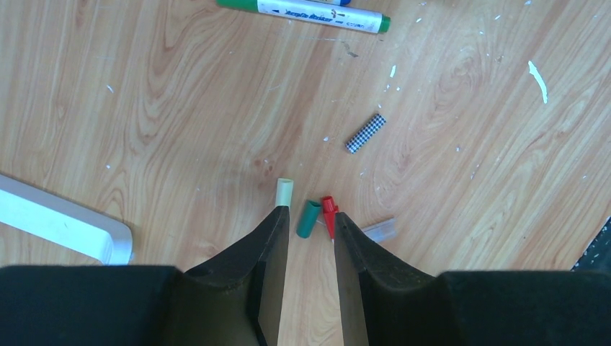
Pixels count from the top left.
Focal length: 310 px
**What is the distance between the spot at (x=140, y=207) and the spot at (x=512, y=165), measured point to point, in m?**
0.309 m

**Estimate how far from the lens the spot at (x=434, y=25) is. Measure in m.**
0.220 m

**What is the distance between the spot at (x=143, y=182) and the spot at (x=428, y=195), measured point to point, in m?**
0.238 m

